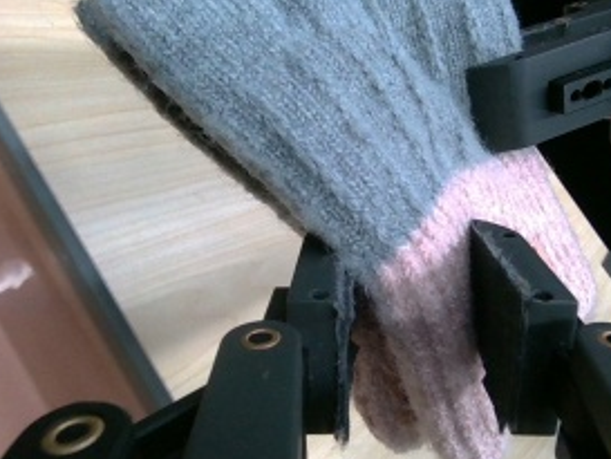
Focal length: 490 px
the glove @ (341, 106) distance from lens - 0.108 metres.
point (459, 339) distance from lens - 0.088 metres.
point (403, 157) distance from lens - 0.113 metres.
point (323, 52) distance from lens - 0.109 metres.
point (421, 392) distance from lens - 0.086 metres.
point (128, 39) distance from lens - 0.099 metres.
